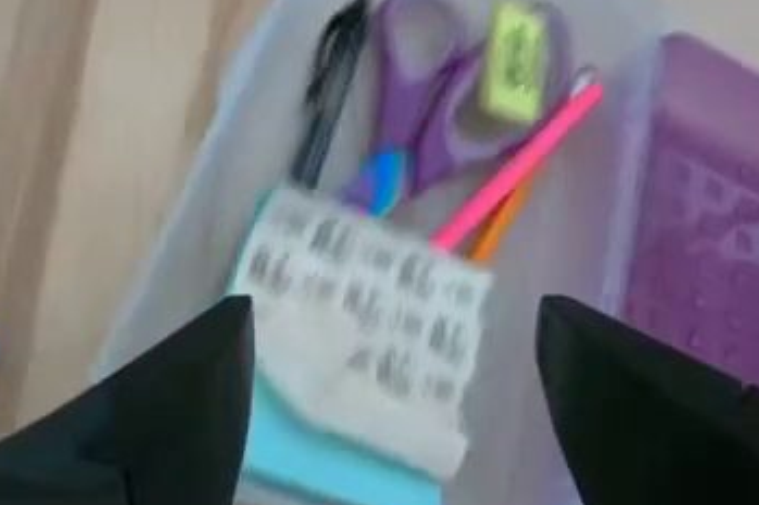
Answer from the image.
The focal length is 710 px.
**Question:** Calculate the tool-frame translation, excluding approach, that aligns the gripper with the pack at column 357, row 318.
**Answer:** Left by 0.1 inches and down by 1.8 inches

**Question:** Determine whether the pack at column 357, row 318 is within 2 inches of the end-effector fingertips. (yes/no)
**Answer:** No

